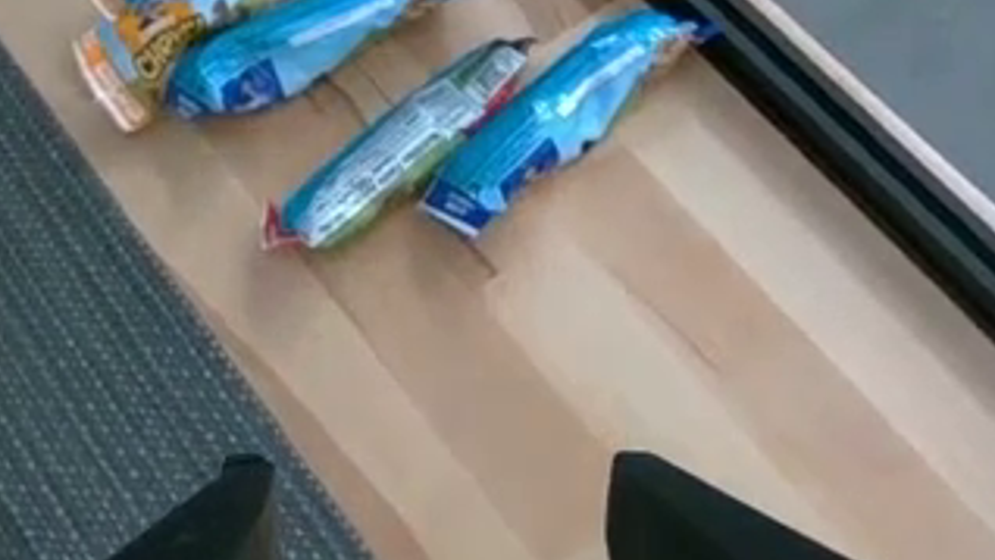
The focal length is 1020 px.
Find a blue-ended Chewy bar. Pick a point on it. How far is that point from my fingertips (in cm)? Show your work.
Where the fingertips would meet: pixel (468, 508), depth ≈ 10.9 cm
Blue-ended Chewy bar: pixel (567, 107), depth ≈ 38.5 cm
Forward = object depth - fingertip depth = 38.5 - 10.9 = 27.6 cm
Right of the fingertips ≈ 6.4 cm
Down from the fingertips ≈ -10.4 cm
Total distance = sqrt(forward^2 + right^2 + down^2) = sqrt(27.6^2 + 6.4^2 + (-10.4)^2) = 30.2 cm
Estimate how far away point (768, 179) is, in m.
0.396
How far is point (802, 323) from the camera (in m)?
0.375
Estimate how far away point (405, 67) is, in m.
0.422
